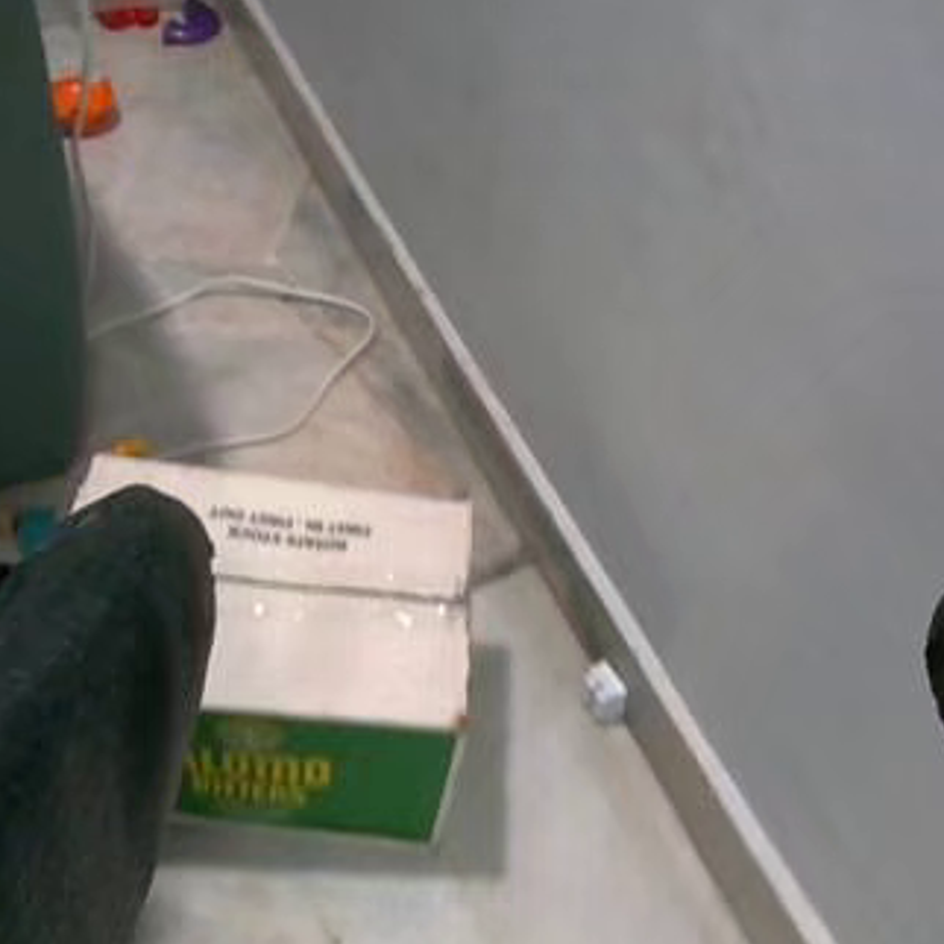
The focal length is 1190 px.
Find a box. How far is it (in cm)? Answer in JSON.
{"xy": [329, 728], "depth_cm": 75.9}
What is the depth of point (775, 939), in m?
0.810
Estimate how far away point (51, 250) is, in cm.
84.8
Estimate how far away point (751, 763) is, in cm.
80.1
